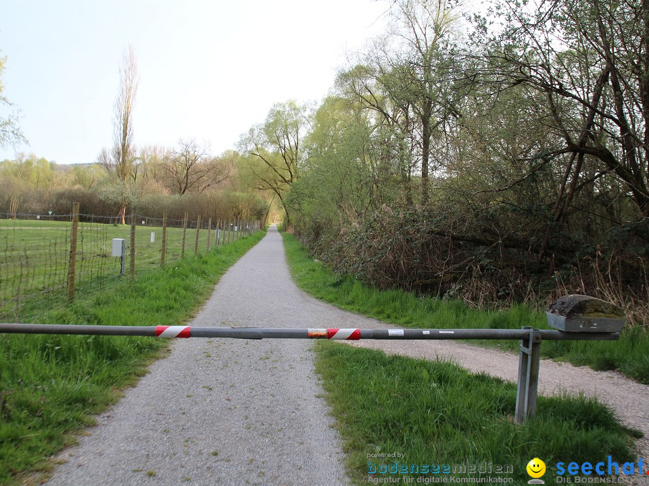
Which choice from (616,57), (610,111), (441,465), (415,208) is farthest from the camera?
(415,208)

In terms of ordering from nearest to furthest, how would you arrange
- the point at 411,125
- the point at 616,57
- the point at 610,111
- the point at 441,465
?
the point at 441,465 < the point at 616,57 < the point at 610,111 < the point at 411,125

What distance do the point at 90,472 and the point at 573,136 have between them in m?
10.6

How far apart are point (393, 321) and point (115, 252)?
7.00m

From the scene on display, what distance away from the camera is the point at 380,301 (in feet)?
32.5

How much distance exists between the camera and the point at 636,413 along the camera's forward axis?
4034mm

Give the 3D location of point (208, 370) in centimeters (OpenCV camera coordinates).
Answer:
(-146, 161, 523)

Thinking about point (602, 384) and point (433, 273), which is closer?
point (602, 384)

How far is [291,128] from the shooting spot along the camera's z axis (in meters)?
45.1

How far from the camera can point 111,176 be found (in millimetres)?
54615

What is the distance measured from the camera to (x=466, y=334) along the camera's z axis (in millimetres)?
3408

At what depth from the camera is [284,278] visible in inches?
618

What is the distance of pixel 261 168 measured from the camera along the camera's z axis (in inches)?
1855

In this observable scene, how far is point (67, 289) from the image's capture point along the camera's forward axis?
276 inches

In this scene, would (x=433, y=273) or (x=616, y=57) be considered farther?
(x=433, y=273)

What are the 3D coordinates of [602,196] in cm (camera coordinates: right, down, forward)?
(648, -110, 982)

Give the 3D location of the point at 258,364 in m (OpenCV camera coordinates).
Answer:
(-0.88, 1.63, 5.55)

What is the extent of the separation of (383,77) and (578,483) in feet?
50.8

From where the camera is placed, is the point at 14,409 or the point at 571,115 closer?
the point at 14,409

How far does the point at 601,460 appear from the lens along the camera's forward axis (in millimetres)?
3099

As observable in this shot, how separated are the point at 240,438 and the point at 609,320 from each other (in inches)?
126

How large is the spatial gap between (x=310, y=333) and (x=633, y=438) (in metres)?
2.85

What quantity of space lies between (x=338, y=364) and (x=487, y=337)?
8.29 feet
